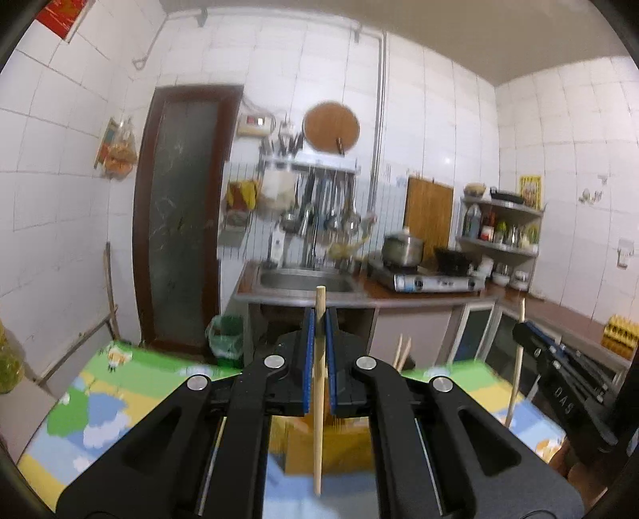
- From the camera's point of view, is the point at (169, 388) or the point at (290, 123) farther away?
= point at (290, 123)
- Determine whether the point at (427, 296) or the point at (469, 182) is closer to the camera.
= point at (427, 296)
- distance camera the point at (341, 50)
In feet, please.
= 4.4
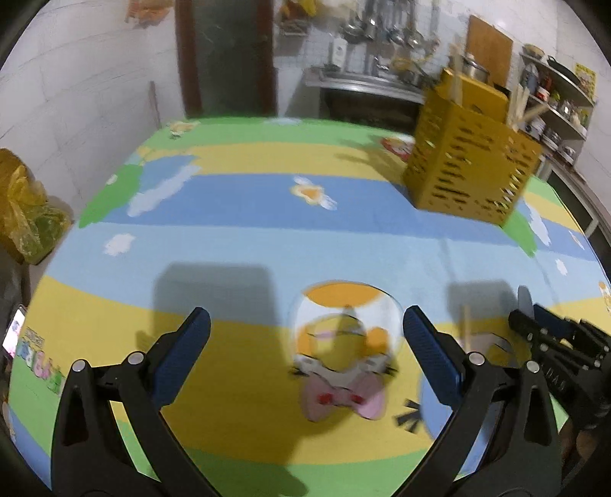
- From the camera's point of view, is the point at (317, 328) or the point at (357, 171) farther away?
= point at (357, 171)
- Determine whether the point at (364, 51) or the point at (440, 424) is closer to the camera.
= point at (440, 424)
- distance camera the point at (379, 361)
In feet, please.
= 0.5
